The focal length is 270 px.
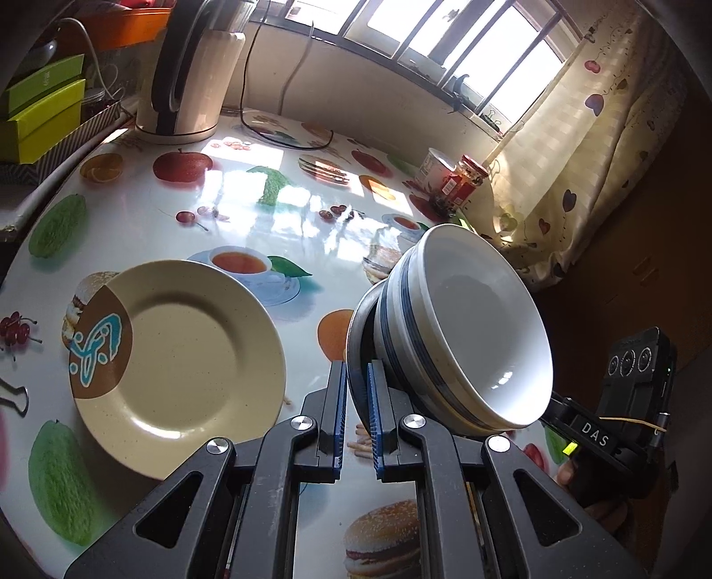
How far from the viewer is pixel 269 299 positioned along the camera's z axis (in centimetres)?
23.2

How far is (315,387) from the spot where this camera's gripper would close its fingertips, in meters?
0.089

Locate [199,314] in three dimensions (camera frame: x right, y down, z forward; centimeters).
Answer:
(-10.7, 1.1, 16.8)

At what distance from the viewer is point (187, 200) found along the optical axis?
0.801ft

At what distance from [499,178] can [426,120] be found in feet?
0.809

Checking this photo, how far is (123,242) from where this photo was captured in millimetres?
182

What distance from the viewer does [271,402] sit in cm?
15.4

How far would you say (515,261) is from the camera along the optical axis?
2.290ft

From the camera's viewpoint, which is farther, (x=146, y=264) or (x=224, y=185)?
(x=224, y=185)

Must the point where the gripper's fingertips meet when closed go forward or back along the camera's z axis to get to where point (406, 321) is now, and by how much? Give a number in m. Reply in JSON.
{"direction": "back", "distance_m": 0.030}

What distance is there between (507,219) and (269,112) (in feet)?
2.097

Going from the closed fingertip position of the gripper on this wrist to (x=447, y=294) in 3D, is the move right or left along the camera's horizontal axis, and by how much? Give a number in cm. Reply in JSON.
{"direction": "right", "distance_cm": 5.4}

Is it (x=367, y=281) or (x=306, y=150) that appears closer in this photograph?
(x=367, y=281)

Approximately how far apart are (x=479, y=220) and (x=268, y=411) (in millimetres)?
714

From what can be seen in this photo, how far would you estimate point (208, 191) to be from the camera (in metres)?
0.266

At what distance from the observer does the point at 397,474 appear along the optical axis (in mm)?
64

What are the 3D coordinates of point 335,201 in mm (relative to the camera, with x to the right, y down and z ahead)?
(-26, -139, 371)

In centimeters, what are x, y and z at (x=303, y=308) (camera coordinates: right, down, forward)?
(-4.5, 0.8, 24.4)

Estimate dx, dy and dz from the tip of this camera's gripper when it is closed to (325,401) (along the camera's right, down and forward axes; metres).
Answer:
(-0.010, 0.000, -0.041)

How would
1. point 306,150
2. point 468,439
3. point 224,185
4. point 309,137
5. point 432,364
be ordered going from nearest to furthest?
point 468,439
point 432,364
point 224,185
point 306,150
point 309,137

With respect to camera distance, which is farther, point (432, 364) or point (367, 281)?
point (367, 281)

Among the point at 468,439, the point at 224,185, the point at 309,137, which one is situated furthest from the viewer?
the point at 309,137

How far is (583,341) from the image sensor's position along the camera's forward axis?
77.2cm

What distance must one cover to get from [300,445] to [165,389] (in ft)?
0.385

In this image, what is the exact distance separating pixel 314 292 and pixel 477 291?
0.154 m

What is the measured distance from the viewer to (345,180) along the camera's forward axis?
0.423 m

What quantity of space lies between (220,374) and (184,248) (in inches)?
5.24
